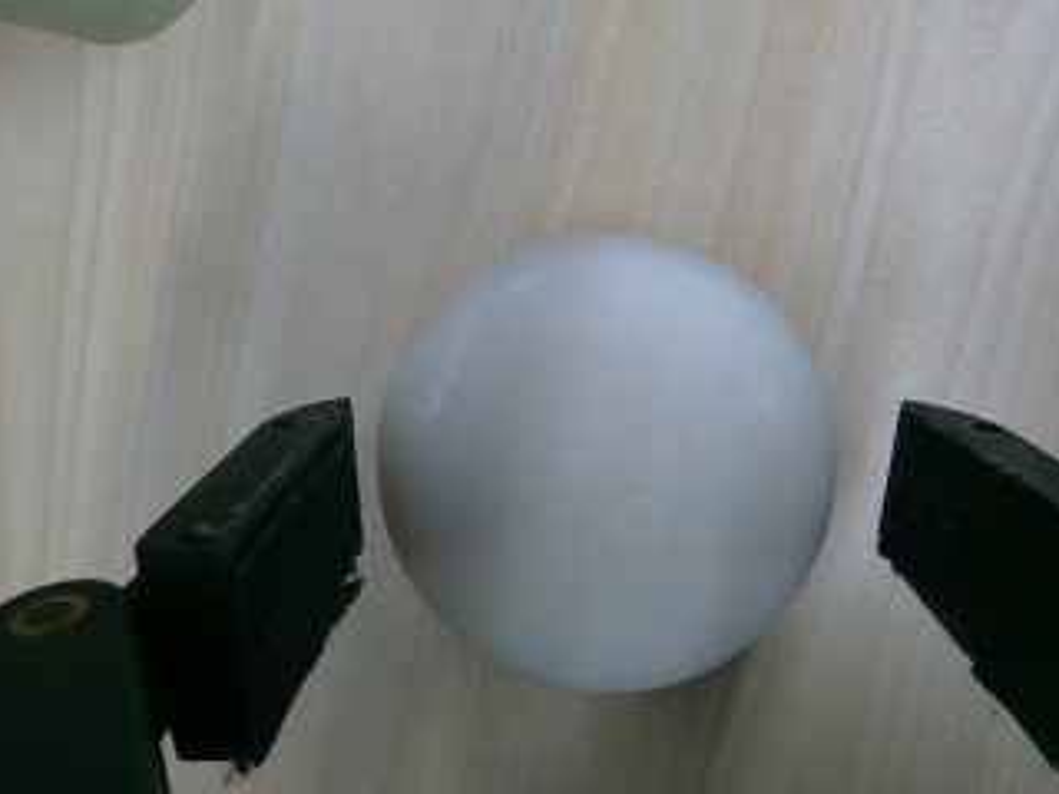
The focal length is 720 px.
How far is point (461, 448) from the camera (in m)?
0.10
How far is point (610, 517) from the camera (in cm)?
9.7
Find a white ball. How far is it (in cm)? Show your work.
Pixel: (610, 438)
Opposite edges: (605, 236), (605, 689)
Span in pixels = 689 - 236 = 453 px
True span ≈ 6.3 cm
Distance from the camera = focal length * true span / span in pixels = 720 * 6.3 / 453 = 10.0 cm
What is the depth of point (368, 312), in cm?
13.5
